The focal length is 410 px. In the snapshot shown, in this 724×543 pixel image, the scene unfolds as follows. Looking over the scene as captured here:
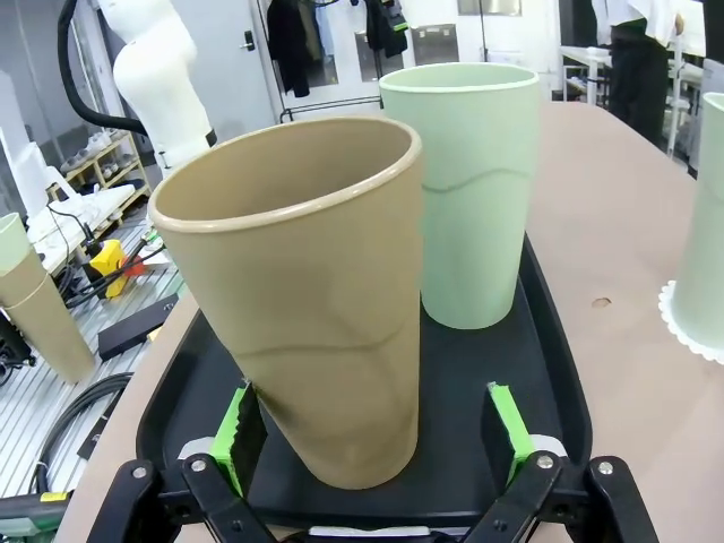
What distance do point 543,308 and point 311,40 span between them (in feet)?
12.639

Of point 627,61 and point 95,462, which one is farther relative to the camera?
point 627,61

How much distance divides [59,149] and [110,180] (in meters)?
0.662

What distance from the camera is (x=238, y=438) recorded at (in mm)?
112

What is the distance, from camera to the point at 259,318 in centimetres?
10.5

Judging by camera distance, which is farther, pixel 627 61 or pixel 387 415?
pixel 627 61

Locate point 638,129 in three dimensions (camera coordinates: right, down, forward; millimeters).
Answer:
(1387, -779, 1632)

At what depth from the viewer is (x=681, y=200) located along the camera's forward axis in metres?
0.360

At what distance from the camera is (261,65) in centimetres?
353.0

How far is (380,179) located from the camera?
0.303ft

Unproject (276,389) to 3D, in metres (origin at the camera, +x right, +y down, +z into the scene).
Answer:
(-0.029, 0.035, 0.131)

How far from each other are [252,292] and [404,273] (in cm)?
4.2

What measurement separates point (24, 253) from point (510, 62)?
13.333 ft

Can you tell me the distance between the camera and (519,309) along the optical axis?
269 mm

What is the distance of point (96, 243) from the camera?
2.013 feet

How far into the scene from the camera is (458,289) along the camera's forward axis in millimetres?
241

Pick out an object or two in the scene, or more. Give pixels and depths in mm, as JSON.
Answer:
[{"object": "coaster", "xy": [669, 316], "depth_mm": 241}]

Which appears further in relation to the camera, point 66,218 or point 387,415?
point 66,218
